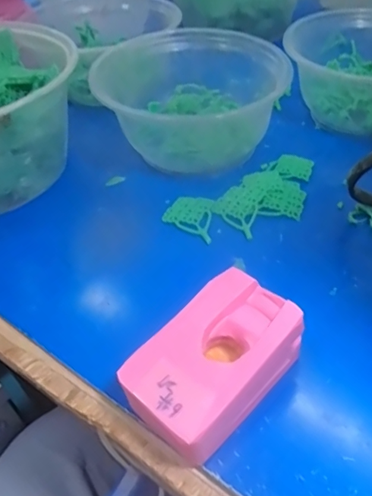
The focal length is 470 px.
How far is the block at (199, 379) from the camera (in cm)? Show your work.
Edge pixels: (284, 298), (152, 430)
Actual span ≈ 8.2 cm
Span in pixels = √((284 - 152)² + (430 - 298)²) = 187 px
Depth = focal length · actual span / span in pixels = 470 · 8.2 / 187 = 20.6 cm
